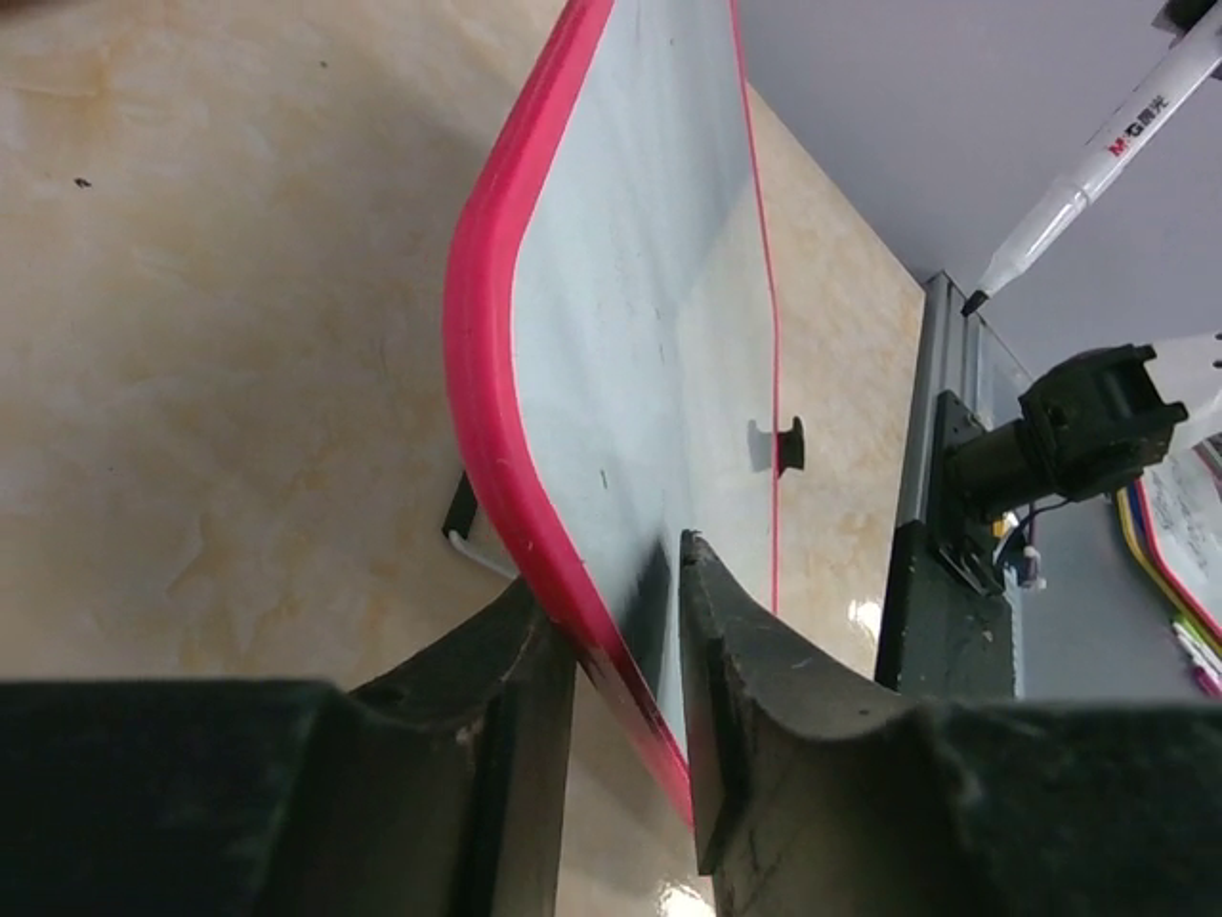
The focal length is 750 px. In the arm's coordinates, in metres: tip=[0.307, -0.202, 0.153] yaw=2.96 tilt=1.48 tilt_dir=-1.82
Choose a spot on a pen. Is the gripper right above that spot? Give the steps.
Pen: pixel (1194, 58)
Spot straight below the gripper: (625, 555)
Offset right in the picture ≈ 0.073 m
Offset up in the picture ≈ 0.099 m
Picture right, in the arm's axes = (cos(yaw), sin(yaw)) = (cos(2.96), sin(2.96)) = (-0.984, 0.181)
Picture up, in the arm's axes = (-sin(yaw), cos(yaw)) = (-0.181, -0.984)
Move = offset right × picture right + offset up × picture up = 0.073 × (-0.984, 0.181) + 0.099 × (-0.181, -0.984) = (-0.090, -0.084) m
New position = tip + move = (0.307, -0.202) + (-0.090, -0.084) = (0.217, -0.286) m
Length of the move = √((-0.090)² + (-0.084)²) = 0.123 m
Lined up (within 0.02 m)? 0.123 ≥ 0.02, so no
